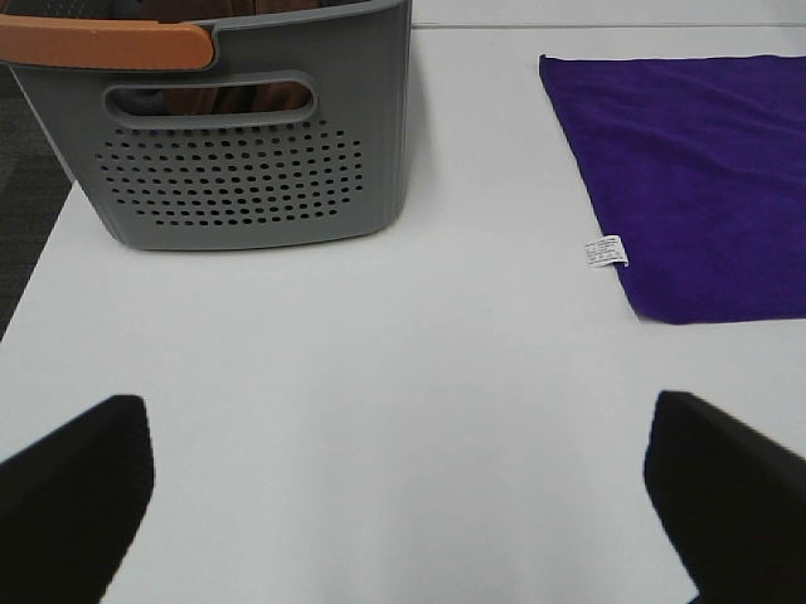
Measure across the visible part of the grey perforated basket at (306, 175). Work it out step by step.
Actual span ≈ 21.7 cm
Edges: (63, 156), (404, 113)
Span in pixels = √((404 − 63)² + (156 − 113)²) = 344 px
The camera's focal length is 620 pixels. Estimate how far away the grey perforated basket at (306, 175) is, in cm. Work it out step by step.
Depth = focal length × actual span ÷ span in pixels = 620 × 21.7 ÷ 344 = 39.1 cm
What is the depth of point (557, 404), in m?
0.391
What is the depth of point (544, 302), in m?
0.443
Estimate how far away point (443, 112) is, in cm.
58.6
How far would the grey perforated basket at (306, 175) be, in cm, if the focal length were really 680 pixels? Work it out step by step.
Depth = focal length × actual span ÷ span in pixels = 680 × 21.7 ÷ 344 = 42.9 cm
